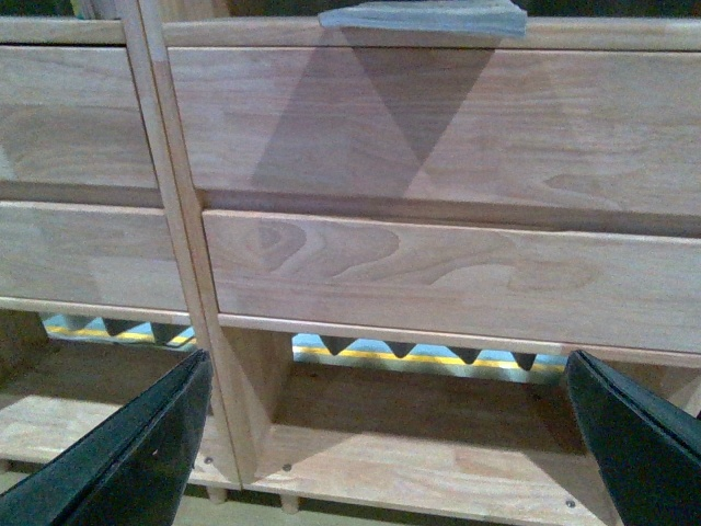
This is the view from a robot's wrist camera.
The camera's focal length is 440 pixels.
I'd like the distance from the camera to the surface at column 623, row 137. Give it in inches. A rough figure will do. 14 in from the camera.
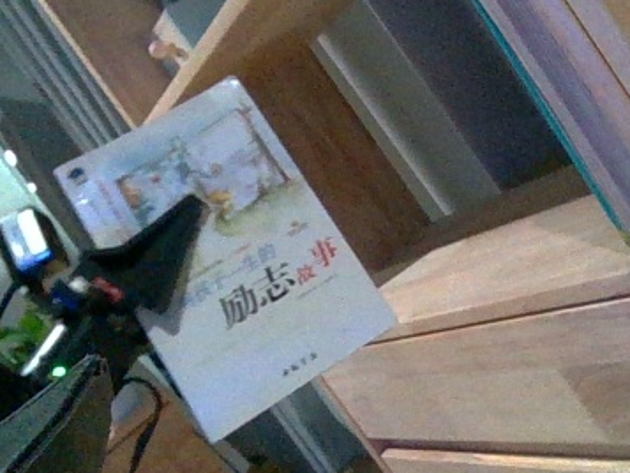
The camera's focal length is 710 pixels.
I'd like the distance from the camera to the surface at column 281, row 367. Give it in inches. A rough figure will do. 18 in from the camera.
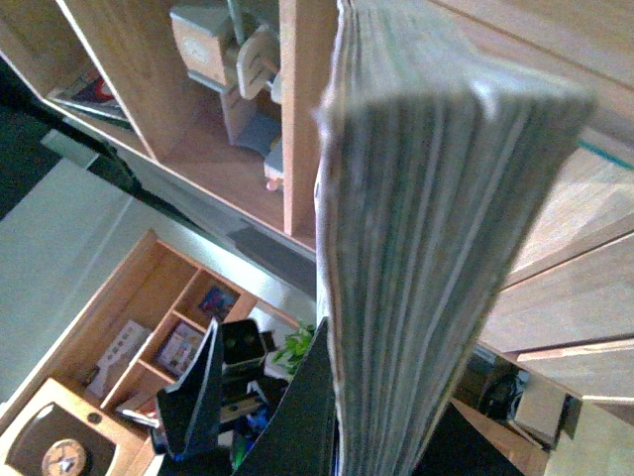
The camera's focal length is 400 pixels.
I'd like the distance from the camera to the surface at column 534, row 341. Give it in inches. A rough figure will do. 25 in from the camera.
